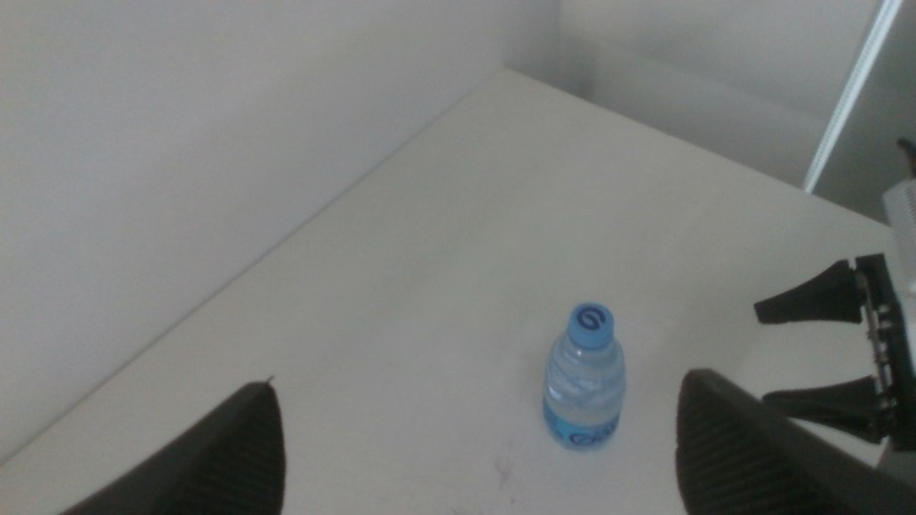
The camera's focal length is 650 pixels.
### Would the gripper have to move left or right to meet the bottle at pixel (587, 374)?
The answer is right.

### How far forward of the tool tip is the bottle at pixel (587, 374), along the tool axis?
Approx. 31.8 cm.

